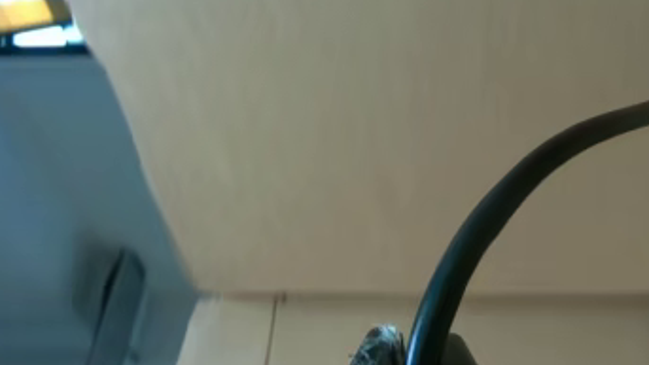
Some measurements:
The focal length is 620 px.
I'd like the distance from the camera to the spot at (163, 110). [m] 0.694
Is the spot at (23, 121) further back in the scene than the spot at (193, 350)? Yes.
So how far away from us is the spot at (116, 52) in this picture (m)? 0.636
Please report the distance between the lens and the spot at (110, 190). [m] 2.790
What is the distance between the camera and the spot at (154, 271) (m)? 3.035
